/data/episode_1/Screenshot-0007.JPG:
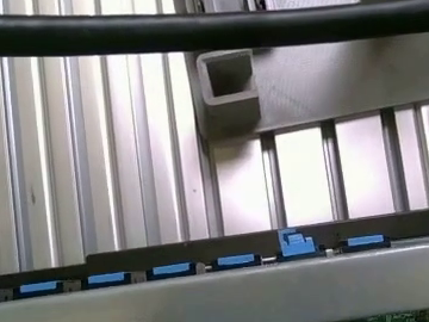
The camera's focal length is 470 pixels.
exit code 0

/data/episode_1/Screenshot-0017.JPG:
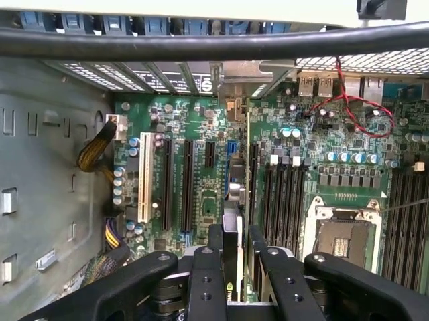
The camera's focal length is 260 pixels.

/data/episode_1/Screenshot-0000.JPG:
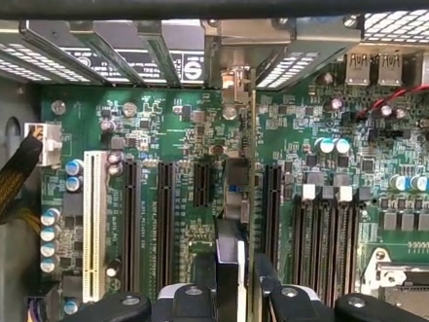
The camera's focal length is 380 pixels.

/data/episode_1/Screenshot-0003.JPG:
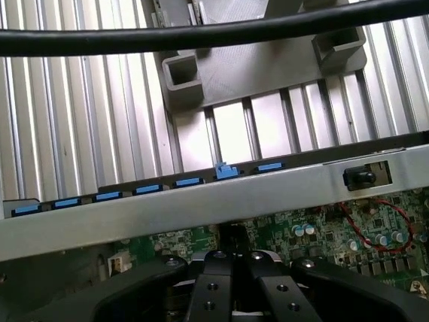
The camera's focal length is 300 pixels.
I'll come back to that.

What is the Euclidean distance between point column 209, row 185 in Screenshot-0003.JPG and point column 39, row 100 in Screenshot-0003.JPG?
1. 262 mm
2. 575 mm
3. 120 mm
1.

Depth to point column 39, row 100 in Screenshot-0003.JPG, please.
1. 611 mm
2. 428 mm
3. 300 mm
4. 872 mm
3.

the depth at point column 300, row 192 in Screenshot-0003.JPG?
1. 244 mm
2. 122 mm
2.

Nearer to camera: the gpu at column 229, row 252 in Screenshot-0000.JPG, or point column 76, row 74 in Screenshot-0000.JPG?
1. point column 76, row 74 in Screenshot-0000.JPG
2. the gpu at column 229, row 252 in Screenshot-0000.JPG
2.

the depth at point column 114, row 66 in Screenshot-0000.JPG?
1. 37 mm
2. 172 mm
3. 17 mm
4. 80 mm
2.

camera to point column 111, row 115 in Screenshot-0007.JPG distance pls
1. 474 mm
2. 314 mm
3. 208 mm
2.

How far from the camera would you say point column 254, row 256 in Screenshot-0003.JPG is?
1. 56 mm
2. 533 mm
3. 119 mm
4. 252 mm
3.

